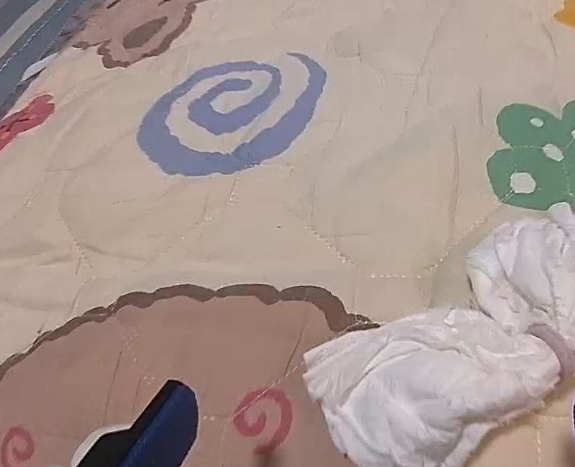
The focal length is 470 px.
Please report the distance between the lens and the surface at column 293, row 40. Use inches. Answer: approx. 12.1 in
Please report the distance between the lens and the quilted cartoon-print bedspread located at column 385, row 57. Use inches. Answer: approx. 10.8 in
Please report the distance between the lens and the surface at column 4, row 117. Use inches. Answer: approx. 14.2 in
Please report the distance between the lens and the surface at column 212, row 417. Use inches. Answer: approx. 6.5 in
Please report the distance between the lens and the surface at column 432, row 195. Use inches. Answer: approx. 8.0 in
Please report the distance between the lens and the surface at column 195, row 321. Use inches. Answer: approx. 7.6 in
